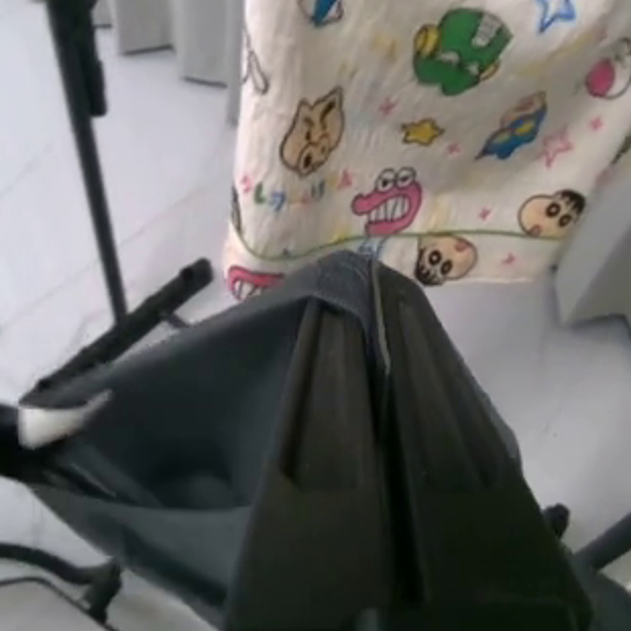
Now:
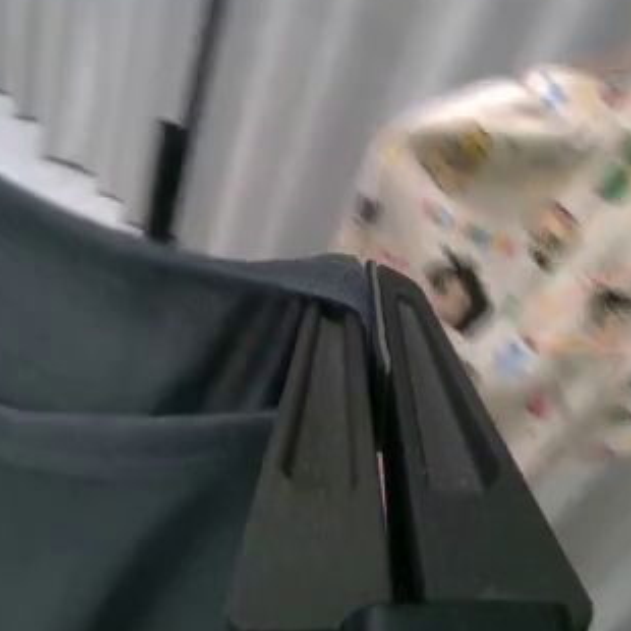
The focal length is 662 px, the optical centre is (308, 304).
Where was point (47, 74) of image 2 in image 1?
out of view
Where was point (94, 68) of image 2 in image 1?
out of view
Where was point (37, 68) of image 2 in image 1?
out of view
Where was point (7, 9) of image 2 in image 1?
out of view
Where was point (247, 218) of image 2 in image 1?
out of view
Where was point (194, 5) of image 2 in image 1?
out of view
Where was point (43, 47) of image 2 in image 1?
out of view
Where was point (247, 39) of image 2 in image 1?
out of view
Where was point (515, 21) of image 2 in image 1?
out of view
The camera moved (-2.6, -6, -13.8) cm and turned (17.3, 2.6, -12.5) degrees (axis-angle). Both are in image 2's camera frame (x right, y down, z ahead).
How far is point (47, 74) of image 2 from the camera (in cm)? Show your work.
Match in image 1: out of view, so can't triangulate
Depth by eye ≈ 199.2 cm
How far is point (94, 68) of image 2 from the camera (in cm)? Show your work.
Match in image 1: out of view, so can't triangulate
Depth by eye ≈ 184.2 cm
